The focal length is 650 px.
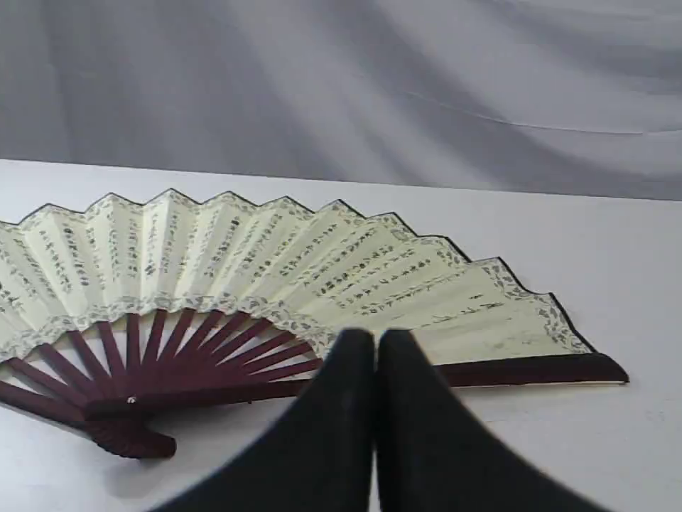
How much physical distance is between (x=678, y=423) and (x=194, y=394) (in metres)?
0.29

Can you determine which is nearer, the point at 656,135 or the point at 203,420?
the point at 203,420

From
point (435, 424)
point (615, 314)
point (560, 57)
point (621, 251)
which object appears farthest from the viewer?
point (560, 57)

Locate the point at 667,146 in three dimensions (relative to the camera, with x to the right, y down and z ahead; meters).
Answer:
(0.531, -0.177, 1.023)

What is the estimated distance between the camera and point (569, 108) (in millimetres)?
1028

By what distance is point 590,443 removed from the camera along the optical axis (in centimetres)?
38.0

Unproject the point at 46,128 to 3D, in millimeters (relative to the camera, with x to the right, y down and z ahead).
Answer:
(-570, -249, 1286)

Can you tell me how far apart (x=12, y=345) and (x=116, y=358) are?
7.3cm

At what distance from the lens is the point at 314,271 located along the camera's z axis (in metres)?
0.53

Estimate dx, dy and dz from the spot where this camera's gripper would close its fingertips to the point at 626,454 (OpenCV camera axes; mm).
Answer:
(157, 92, 251)

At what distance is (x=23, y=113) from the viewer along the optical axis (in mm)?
1282

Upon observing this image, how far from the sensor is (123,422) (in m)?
0.37

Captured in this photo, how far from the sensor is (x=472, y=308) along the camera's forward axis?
0.48m

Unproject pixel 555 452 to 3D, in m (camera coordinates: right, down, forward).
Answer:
(0.123, 0.112, 0.374)

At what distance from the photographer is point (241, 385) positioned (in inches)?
15.63

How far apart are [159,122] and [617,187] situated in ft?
2.73

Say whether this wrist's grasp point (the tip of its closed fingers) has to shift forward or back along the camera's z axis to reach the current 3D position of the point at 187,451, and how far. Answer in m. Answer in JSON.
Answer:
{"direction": "forward", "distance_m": 0.252}

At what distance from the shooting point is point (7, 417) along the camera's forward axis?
39.6 centimetres

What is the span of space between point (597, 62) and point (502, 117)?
0.17 meters

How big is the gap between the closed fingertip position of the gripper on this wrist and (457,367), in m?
0.32

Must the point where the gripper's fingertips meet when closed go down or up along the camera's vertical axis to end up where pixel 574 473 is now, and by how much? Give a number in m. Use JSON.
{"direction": "down", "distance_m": 0.098}

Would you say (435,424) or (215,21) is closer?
(435,424)

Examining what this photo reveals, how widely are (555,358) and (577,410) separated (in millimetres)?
44

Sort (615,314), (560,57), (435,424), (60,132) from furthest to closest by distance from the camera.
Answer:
1. (60,132)
2. (560,57)
3. (615,314)
4. (435,424)

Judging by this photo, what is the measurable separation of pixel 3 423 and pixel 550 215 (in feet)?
1.60

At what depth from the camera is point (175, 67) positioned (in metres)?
1.15

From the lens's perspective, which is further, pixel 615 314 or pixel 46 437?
pixel 615 314
